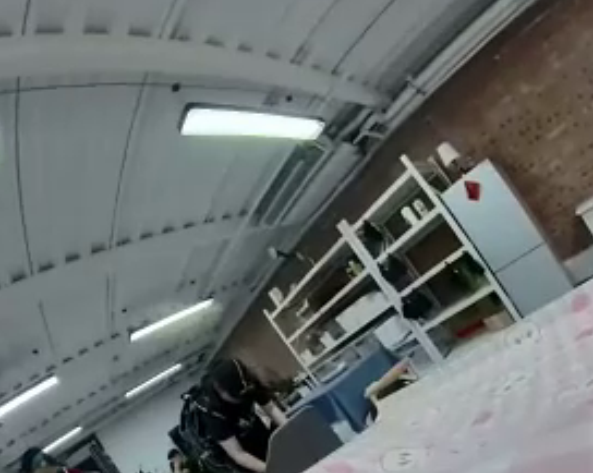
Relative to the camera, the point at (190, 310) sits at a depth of 4.41 m.
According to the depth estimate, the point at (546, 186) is 2.51 m from the camera.
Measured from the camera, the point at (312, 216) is 4.51 m away.
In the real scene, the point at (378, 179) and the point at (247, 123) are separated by 1.89 m, point to point.
